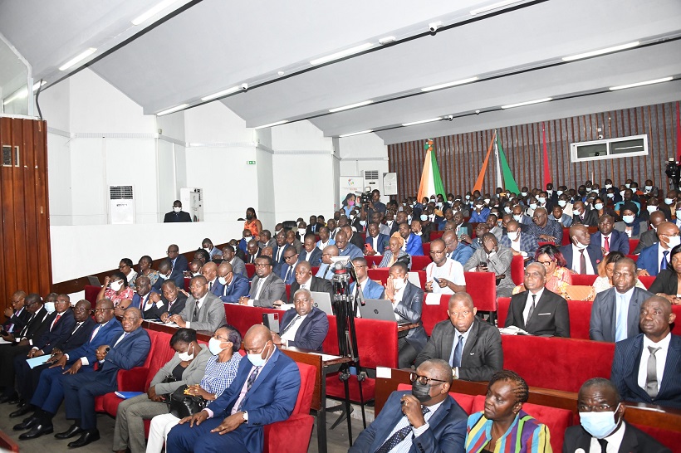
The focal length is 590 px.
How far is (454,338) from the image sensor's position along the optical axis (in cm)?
399

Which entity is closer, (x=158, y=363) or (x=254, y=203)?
(x=158, y=363)

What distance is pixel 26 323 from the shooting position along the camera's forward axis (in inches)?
296

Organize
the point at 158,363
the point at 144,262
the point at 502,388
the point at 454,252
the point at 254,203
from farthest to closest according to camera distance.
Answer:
the point at 254,203, the point at 144,262, the point at 454,252, the point at 158,363, the point at 502,388

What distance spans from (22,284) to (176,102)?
4952 mm

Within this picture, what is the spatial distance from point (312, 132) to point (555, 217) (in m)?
8.63

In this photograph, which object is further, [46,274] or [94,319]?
[46,274]

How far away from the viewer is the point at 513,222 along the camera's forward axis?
773cm

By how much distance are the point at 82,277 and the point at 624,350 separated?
9.76 meters

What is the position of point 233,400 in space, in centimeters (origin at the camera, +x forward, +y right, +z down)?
(406, -73, 120)

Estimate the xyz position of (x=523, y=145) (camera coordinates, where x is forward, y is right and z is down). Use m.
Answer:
(17.23, 5.34, -2.36)

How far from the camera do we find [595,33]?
9.48 meters

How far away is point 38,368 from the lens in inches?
236

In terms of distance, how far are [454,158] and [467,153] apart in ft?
1.39

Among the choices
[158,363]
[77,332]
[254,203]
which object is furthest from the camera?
[254,203]

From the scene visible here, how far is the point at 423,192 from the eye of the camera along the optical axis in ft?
60.7

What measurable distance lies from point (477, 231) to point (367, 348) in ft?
14.5

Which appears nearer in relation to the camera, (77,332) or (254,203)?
(77,332)

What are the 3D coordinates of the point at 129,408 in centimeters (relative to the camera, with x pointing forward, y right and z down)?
(454, -162, 140)

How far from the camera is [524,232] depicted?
8.91m

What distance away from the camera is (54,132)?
12430 mm

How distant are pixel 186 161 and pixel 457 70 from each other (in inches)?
283

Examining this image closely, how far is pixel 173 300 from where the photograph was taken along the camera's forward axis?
6.96m
